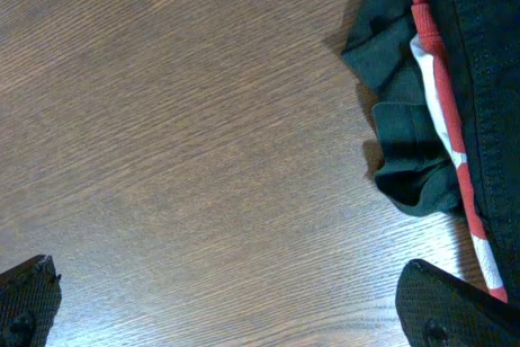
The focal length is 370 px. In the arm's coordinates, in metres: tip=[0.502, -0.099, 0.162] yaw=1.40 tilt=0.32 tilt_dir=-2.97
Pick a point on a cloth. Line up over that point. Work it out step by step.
Cloth: at (427, 43)
Spot straight below the gripper: (255, 162)
Gap right in the picture ≈ 0.104 m
Gap up in the picture ≈ 0.079 m
Picture right, in the arm's axes = (cos(yaw), sin(yaw)) = (cos(1.40), sin(1.40)) = (0.170, 0.985)
Picture up, in the arm's axes = (-sin(yaw), cos(yaw)) = (-0.985, 0.170)
Move = gap right × picture right + gap up × picture up = 0.104 × (0.170, 0.985) + 0.079 × (-0.985, 0.170) = (-0.060, 0.116) m
Target = tip + move = (0.502, -0.099) + (-0.060, 0.116) = (0.442, 0.017) m
Distance to move = √((-0.060)² + 0.116²) = 0.131 m
Lined up already (within 0.02 m)? 0.131 ≥ 0.02, so no
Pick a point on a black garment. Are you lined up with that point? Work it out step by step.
Black garment: at (417, 179)
Spot straight below the gripper: (255, 162)
Gap right in the picture ≈ 0.107 m
Gap up in the picture ≈ -0.007 m
Picture right, in the arm's axes = (cos(yaw), sin(yaw)) = (cos(1.40), sin(1.40)) = (0.170, 0.985)
Picture up, in the arm's axes = (-sin(yaw), cos(yaw)) = (-0.985, 0.170)
Move = gap right × picture right + gap up × picture up = 0.107 × (0.170, 0.985) + (-0.007) × (-0.985, 0.170) = (0.025, 0.104) m
Target = tip + move = (0.502, -0.099) + (0.025, 0.104) = (0.527, 0.005) m
Distance to move = √(0.025² + 0.104²) = 0.107 m
Lined up (within 0.02 m)? 0.107 ≥ 0.02, so no
